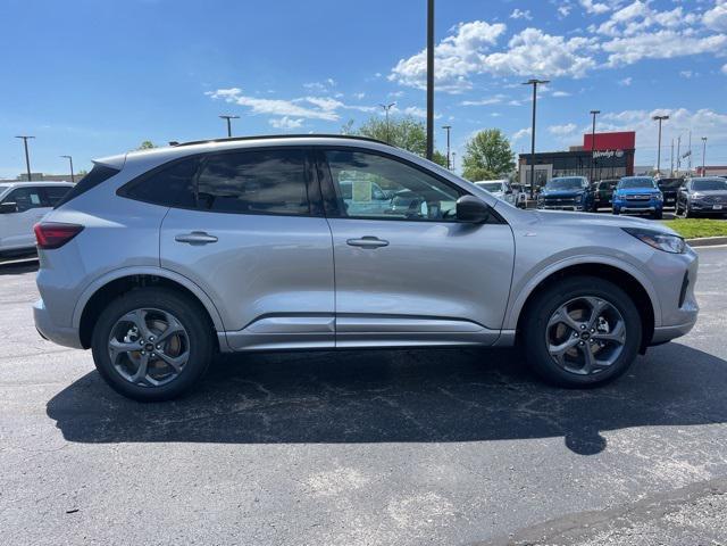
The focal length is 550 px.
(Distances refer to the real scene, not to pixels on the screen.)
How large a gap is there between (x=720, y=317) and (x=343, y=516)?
5.43 meters

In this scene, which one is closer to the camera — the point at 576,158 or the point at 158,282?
the point at 158,282

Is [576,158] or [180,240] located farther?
[576,158]

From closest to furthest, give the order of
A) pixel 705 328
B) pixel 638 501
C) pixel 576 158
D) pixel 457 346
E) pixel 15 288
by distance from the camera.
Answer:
pixel 638 501, pixel 457 346, pixel 705 328, pixel 15 288, pixel 576 158

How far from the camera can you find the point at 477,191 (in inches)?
156

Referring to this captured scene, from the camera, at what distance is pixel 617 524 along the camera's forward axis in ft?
8.22

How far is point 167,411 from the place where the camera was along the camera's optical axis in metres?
3.85

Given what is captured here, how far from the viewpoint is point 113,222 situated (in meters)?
3.78

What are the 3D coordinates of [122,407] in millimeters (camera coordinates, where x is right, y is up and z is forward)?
(-1723, -961, 3924)

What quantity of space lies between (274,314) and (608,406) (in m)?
2.39

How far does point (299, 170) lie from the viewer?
394cm

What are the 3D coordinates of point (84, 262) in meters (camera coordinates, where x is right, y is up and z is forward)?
(-1.90, 0.07, 3.74)

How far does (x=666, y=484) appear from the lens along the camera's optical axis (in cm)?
284

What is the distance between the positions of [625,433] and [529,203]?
86.0 feet

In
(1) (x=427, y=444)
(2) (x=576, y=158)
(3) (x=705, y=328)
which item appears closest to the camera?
(1) (x=427, y=444)

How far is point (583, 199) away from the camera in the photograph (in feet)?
71.8

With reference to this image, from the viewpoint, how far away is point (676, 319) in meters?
3.99

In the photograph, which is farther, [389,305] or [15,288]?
[15,288]

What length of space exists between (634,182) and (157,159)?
839 inches

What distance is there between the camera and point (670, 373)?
175 inches

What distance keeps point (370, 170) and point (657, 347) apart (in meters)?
3.28

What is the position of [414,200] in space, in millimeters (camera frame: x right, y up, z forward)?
(361, 515, 3928)

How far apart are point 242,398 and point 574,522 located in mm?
2421
